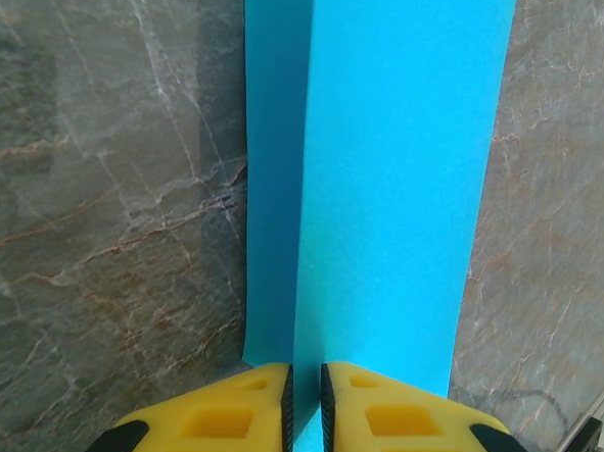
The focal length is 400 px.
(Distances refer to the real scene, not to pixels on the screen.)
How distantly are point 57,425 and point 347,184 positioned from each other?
7.5 cm

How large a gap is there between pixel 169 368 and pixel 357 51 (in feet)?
0.258

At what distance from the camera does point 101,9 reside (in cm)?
6.6

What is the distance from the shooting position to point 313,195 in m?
0.082

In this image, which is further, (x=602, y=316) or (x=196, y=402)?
(x=602, y=316)

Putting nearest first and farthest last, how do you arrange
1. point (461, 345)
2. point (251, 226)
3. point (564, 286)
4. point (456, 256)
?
point (251, 226) < point (456, 256) < point (461, 345) < point (564, 286)

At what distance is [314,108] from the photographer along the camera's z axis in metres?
0.077

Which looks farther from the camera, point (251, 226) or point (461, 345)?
point (461, 345)

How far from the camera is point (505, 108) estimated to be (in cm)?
15.8

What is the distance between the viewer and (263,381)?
7.8cm

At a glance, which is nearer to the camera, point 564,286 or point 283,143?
point 283,143

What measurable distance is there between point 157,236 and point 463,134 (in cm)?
9.2

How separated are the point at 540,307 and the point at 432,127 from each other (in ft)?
0.605

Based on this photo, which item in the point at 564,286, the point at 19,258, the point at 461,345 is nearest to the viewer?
the point at 19,258

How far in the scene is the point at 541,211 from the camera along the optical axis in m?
0.205

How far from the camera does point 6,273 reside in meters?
0.065

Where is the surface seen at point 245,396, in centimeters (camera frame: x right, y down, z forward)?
(-1.0, 3.1, 7.2)

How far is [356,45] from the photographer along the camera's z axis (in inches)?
3.20

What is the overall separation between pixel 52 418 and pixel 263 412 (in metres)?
0.042

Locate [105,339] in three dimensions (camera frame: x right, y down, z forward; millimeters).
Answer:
(-38, 22, 78)

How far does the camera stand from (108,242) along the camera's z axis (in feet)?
0.245

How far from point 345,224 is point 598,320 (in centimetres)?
36.0

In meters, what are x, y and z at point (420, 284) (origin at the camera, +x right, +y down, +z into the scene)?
(0.036, 0.018, 0.121)
